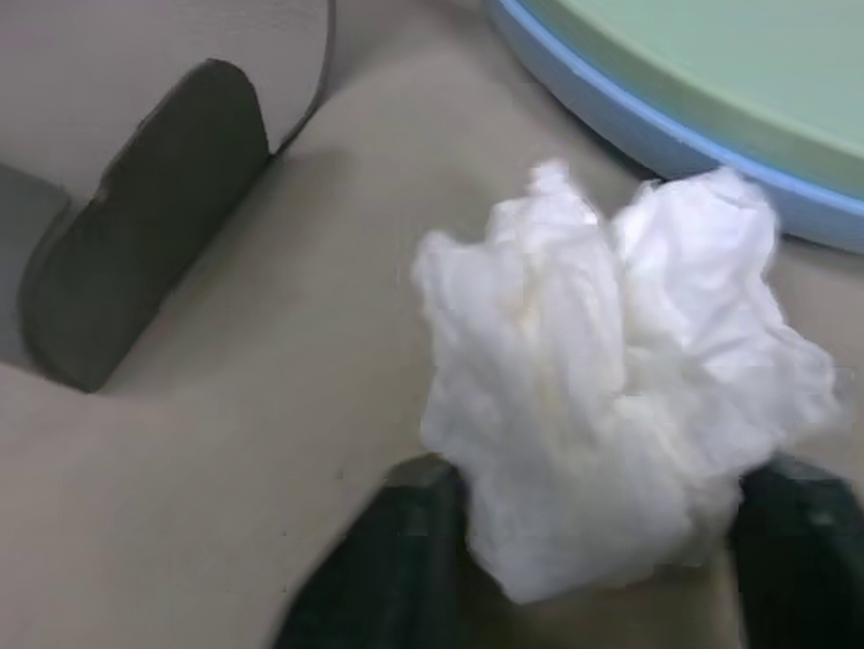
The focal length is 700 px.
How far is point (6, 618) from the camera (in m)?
0.089
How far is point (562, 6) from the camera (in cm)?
10.7
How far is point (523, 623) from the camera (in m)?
0.091
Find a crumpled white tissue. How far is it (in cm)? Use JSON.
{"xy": [619, 377], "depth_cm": 7.9}
